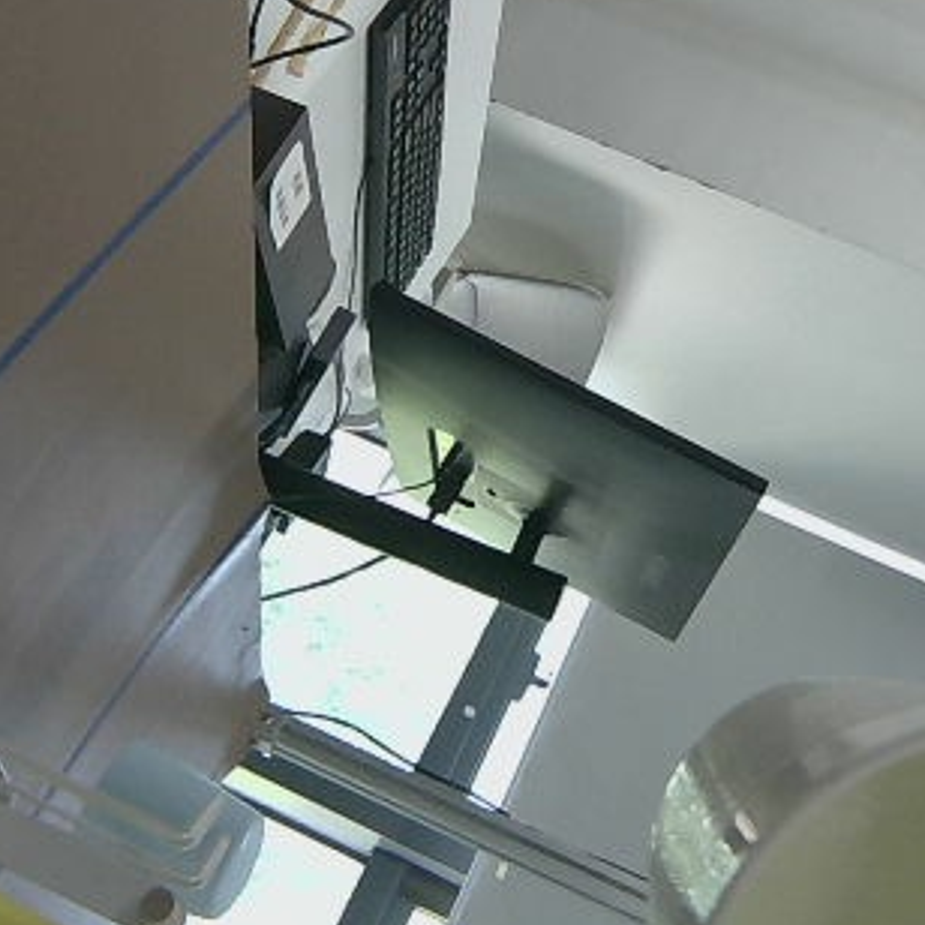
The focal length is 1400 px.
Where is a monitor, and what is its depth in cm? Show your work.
Position in the image: (563, 479)
Edges: (376, 383), (720, 560)
Span in the image = sqrt((720 - 376)^2 + (560 - 383)^2) = 387 px
Physical span ≈ 31.0 cm
Distance from the camera = focal length * physical span / span in the image = 1400 * 31.0 / 387 = 112.1 cm
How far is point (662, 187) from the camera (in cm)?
242.6
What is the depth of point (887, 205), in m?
2.396
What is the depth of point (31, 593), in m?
0.736
